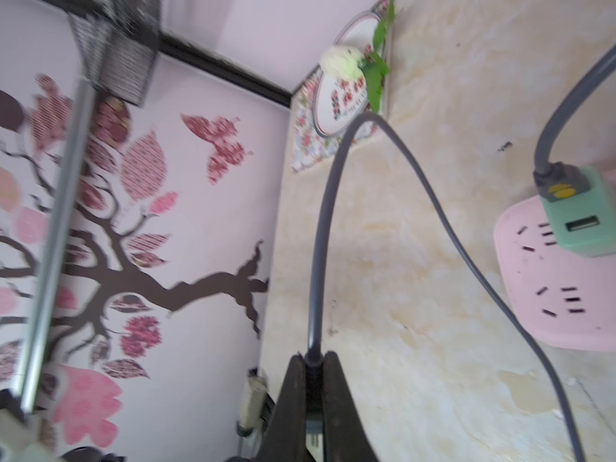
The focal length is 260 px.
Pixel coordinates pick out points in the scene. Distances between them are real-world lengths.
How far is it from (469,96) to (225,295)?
0.661 metres

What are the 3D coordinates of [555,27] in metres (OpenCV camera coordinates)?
(0.214, -0.164, 0.210)

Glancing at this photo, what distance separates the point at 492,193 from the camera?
0.783 ft

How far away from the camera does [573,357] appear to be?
17.9cm

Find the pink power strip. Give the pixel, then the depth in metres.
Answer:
[603, 324], 0.150 metres

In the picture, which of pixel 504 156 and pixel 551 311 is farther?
pixel 504 156

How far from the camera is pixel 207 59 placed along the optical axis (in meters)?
0.648

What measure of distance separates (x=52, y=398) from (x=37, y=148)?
464 mm

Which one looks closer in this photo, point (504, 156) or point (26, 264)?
point (504, 156)

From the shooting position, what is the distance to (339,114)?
0.471m

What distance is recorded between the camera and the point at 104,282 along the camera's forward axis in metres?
0.580

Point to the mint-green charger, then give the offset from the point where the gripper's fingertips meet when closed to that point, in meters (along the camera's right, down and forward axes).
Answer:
(592,223), offset (0.145, -0.051, 0.033)

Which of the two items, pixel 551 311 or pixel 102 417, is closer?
pixel 551 311

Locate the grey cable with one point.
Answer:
(314, 280)

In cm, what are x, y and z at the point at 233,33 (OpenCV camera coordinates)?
(-17.3, -42.8, 59.4)

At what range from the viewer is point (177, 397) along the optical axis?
65.4cm

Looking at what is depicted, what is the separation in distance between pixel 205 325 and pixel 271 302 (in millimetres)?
190

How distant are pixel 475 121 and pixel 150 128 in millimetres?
658

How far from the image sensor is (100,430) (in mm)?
582

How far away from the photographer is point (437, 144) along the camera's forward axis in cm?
29.6
